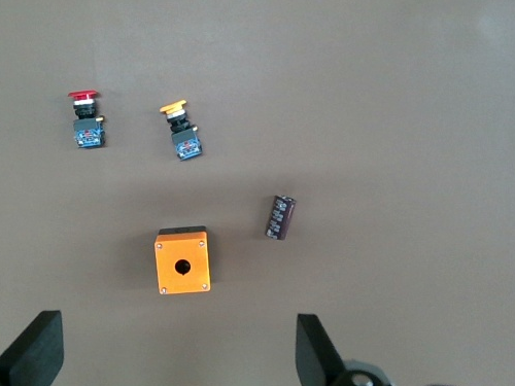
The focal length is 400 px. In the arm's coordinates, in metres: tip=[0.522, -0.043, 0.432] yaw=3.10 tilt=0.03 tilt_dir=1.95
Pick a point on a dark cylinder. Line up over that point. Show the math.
Dark cylinder: pixel (279, 217)
Where the gripper would land: (196, 177)
Offset right in the image ≈ 0.120 m
Offset up in the image ≈ -0.057 m
Image right, in the arm's axes = (cos(yaw), sin(yaw)) = (cos(3.10), sin(3.10)) = (-0.999, 0.042)
Image up, in the arm's axes = (-sin(yaw), cos(yaw)) = (-0.042, -0.999)
Move = offset right · image right + offset up · image up = 0.120 · (-0.999, 0.042) + (-0.057) · (-0.042, -0.999) = (-0.117, 0.062) m
Target = tip + move = (0.522, -0.043) + (-0.117, 0.062) = (0.405, 0.019) m
Distance to move = √((-0.117)² + 0.062²) = 0.132 m
Already lined up (within 0.02 m)? 0.132 ≥ 0.02, so no
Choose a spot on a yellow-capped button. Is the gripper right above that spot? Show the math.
Yellow-capped button: pixel (181, 131)
Where the gripper would land: (196, 177)
Offset right in the image ≈ -0.019 m
Offset up in the image ≈ 0.069 m
Image right, in the arm's axes = (cos(yaw), sin(yaw)) = (cos(3.10), sin(3.10)) = (-0.999, 0.042)
Image up, in the arm's axes = (-sin(yaw), cos(yaw)) = (-0.042, -0.999)
Move = offset right · image right + offset up · image up = -0.019 · (-0.999, 0.042) + 0.069 · (-0.042, -0.999) = (0.016, -0.070) m
Target = tip + move = (0.522, -0.043) + (0.016, -0.070) = (0.538, -0.113) m
Distance to move = √(0.016² + (-0.070)²) = 0.072 m
Lined up (within 0.02 m)? 0.072 ≥ 0.02, so no
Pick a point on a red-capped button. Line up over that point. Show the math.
Red-capped button: pixel (86, 119)
Where the gripper would land: (196, 177)
Offset right in the image ≈ -0.152 m
Offset up in the image ≈ 0.087 m
Image right, in the arm's axes = (cos(yaw), sin(yaw)) = (cos(3.10), sin(3.10)) = (-0.999, 0.042)
Image up, in the arm's axes = (-sin(yaw), cos(yaw)) = (-0.042, -0.999)
Move = offset right · image right + offset up · image up = -0.152 · (-0.999, 0.042) + 0.087 · (-0.042, -0.999) = (0.148, -0.093) m
Target = tip + move = (0.522, -0.043) + (0.148, -0.093) = (0.670, -0.136) m
Distance to move = √(0.148² + (-0.093)²) = 0.175 m
Already lined up (within 0.02 m)? 0.175 ≥ 0.02, so no
